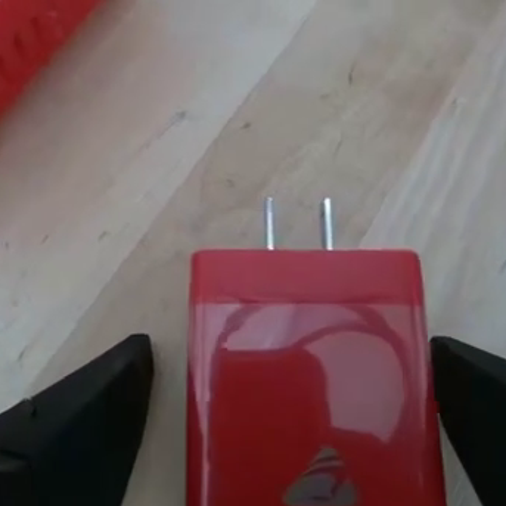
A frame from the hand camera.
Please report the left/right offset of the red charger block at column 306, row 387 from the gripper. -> The side-to-side move that centers the gripper on the red charger block at column 306, row 387 is 0.2 centimeters to the right.
